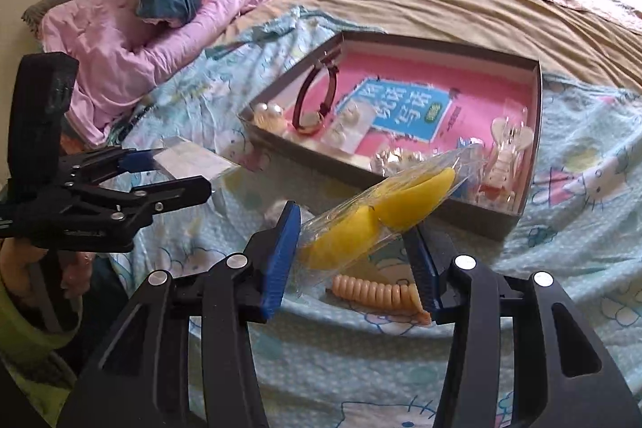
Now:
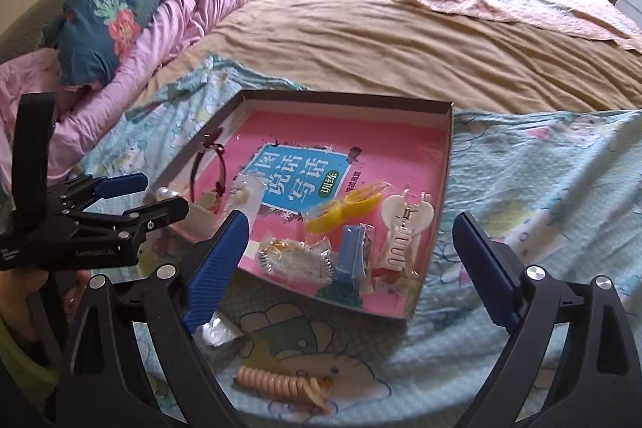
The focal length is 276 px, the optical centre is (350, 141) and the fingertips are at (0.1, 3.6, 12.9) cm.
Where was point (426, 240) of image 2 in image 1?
[525, 159]
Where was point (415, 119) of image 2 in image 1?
[506, 72]
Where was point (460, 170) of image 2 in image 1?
[545, 118]
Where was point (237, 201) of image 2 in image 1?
[347, 122]
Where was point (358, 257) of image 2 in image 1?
[472, 164]
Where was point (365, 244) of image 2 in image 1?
[477, 153]
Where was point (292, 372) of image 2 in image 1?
[393, 282]
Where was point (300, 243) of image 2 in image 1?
[414, 153]
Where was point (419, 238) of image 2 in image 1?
[522, 155]
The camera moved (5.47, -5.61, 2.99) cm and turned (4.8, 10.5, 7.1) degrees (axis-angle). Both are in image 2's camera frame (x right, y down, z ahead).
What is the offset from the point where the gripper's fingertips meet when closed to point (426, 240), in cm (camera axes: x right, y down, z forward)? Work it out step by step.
Same point in image 1: (525, 159)
Lens distortion: too large to triangulate
Estimated depth ≈ 18.4 cm
Right of the camera ≈ 5.4 cm
Down from the camera ≈ 7.1 cm
Offset = (right, down, depth) − fingertips = (5.4, 7.1, 18.4) − (0.1, 3.6, 12.9) = (5.3, 3.5, 5.5) cm
If I closed now, would that point be between the fingertips? no
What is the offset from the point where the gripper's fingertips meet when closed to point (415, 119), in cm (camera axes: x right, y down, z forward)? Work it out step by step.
Same point in image 1: (506, 72)
Lens distortion: too large to triangulate
Estimated depth ≈ 31.2 cm
Right of the camera ≈ 7.6 cm
Down from the camera ≈ -2.5 cm
Offset = (right, down, depth) − fingertips = (7.6, -2.5, 31.2) − (0.1, 3.6, 12.9) = (7.5, -6.1, 18.3) cm
If I closed now, would that point be between the fingertips? no
